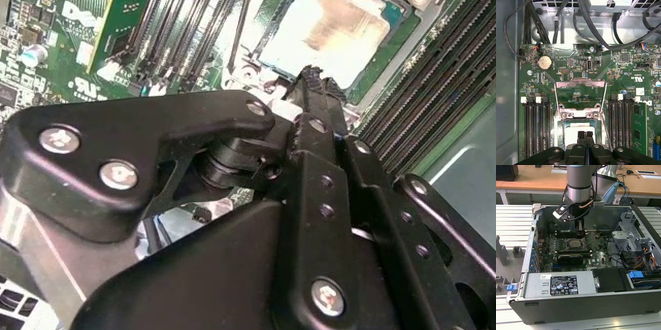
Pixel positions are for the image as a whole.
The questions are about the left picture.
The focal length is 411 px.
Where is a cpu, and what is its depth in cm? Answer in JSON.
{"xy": [324, 30], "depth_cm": 18.0}
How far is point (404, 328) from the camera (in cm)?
7.2
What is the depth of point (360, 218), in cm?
10.1
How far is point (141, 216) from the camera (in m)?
0.069
